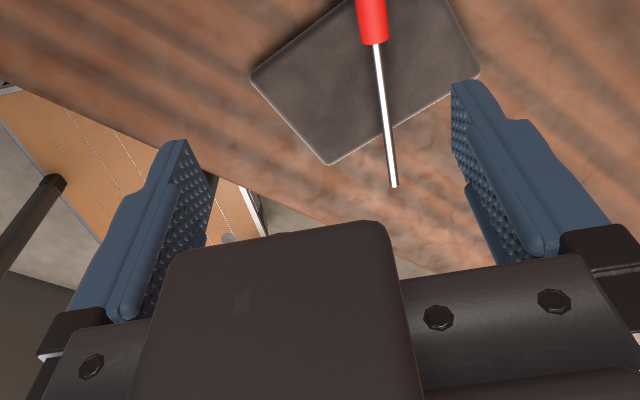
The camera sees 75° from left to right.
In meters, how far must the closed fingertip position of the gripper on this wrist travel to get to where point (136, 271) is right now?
0.080

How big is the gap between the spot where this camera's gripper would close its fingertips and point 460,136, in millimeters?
49

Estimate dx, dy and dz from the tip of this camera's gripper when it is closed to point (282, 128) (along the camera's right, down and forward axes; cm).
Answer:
(-3.9, -5.3, 27.8)

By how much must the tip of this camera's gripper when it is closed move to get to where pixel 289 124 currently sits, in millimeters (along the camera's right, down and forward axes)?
(-31, -54, 259)

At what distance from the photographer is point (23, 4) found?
1.150ft

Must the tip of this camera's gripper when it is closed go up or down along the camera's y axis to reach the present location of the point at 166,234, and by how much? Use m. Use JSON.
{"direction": "down", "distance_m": 0.032}

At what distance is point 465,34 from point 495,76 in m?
0.056

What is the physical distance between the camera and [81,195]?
131.2cm

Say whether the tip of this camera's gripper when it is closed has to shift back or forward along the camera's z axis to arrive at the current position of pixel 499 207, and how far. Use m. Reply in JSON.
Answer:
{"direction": "back", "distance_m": 0.047}

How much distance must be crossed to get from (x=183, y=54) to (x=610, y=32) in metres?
0.387

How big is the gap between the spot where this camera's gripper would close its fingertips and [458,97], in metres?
0.051

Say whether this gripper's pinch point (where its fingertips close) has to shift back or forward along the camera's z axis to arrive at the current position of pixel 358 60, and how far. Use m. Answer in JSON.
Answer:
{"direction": "forward", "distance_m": 0.216}

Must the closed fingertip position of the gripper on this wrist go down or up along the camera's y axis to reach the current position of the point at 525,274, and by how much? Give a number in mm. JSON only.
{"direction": "down", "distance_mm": 34}

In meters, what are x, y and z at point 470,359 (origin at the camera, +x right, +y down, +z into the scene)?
(0.022, 0.023, 0.061)

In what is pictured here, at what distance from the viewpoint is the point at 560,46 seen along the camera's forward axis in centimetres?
38.5

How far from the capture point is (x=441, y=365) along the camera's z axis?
61mm

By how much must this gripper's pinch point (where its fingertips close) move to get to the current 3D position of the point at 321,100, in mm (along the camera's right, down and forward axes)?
(1, -73, 241)

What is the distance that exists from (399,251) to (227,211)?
0.905 m

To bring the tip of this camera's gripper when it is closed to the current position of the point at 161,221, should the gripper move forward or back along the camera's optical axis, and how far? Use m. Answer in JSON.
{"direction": "back", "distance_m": 0.036}

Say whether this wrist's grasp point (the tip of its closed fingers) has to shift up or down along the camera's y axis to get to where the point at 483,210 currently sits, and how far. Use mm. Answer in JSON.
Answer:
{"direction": "down", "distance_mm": 24}
